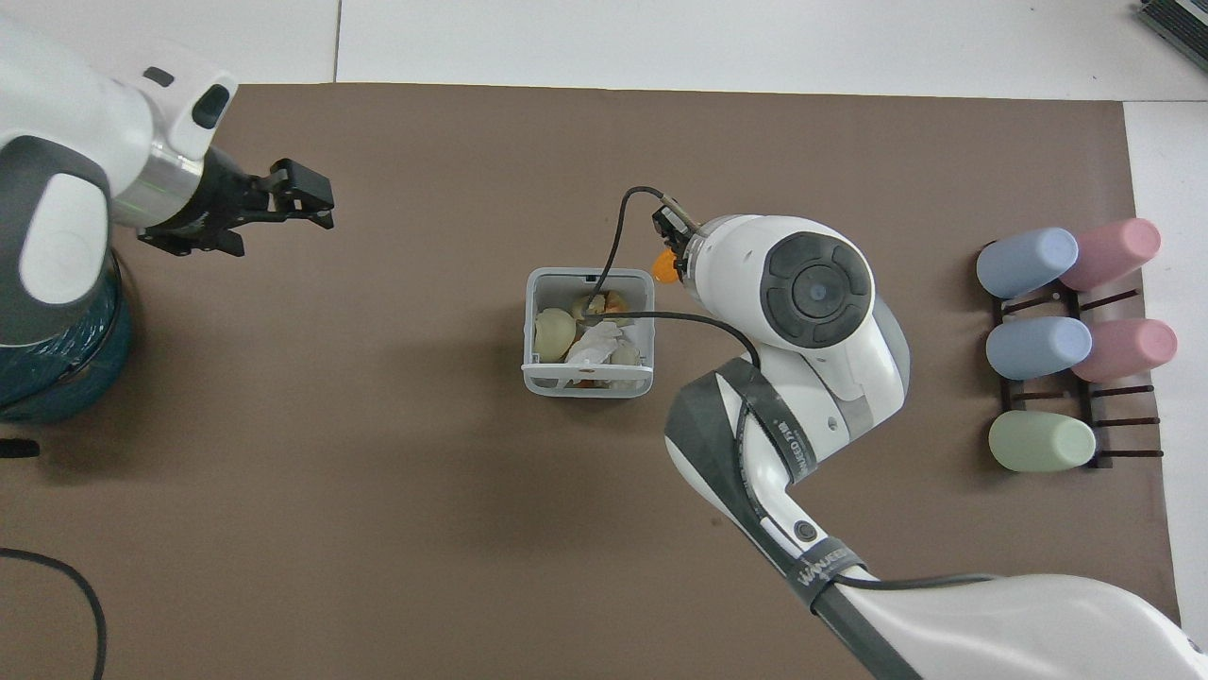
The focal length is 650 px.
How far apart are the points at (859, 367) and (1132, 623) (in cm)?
18.9
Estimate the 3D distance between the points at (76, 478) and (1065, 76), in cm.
147.1
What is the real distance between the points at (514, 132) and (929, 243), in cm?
60.3
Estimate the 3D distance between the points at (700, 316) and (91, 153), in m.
0.41
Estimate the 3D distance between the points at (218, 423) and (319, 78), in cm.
50.2
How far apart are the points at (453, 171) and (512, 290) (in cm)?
19.5
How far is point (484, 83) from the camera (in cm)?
93.1
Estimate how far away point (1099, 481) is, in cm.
85.8
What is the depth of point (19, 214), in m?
0.32
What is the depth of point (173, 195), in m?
0.44
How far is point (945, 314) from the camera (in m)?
0.89
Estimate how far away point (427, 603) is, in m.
0.82
